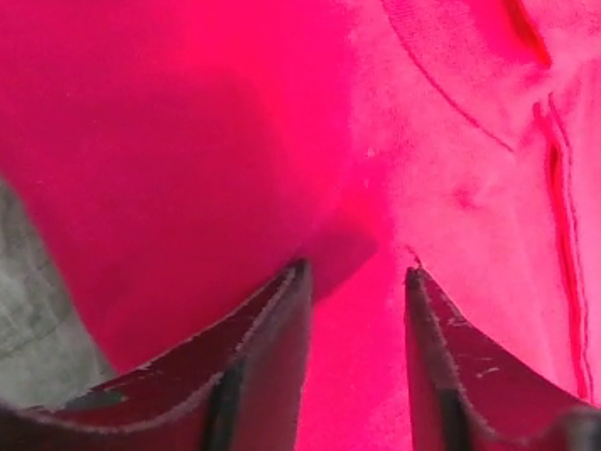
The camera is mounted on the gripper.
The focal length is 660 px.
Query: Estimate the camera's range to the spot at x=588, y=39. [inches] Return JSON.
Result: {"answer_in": 6.2}
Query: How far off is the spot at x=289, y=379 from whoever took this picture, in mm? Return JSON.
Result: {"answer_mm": 122}
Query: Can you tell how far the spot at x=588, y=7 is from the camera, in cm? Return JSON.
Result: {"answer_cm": 15.3}
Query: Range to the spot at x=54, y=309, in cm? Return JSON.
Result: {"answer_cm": 12.5}
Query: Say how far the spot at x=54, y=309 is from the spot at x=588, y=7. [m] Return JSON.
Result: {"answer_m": 0.136}
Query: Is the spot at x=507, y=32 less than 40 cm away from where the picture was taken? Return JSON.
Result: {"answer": true}
